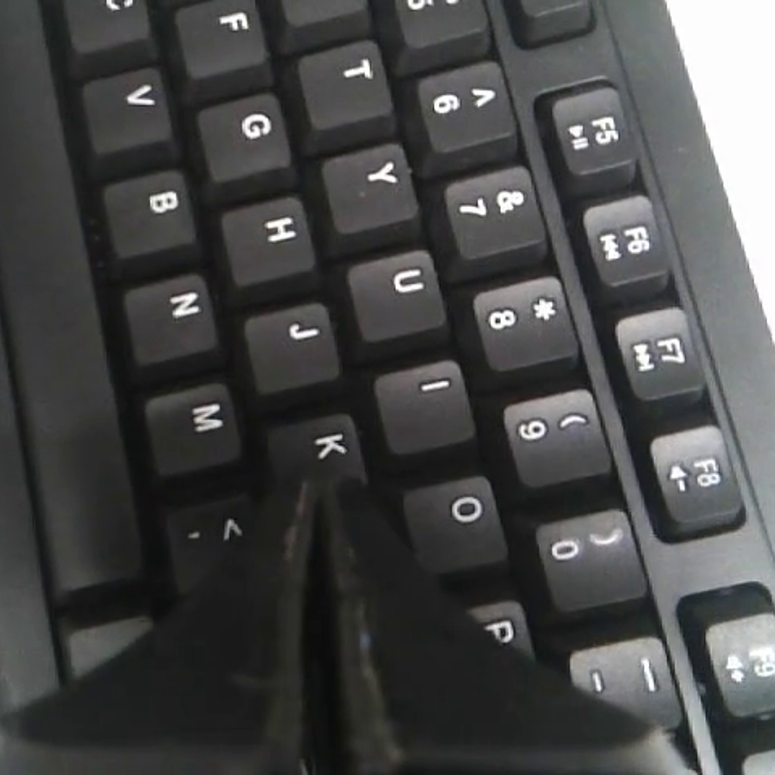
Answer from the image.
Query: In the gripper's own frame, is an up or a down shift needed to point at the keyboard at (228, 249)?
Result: Up
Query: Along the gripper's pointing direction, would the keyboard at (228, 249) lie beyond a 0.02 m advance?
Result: Yes
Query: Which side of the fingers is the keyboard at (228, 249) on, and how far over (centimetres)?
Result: 1.5 cm to the left
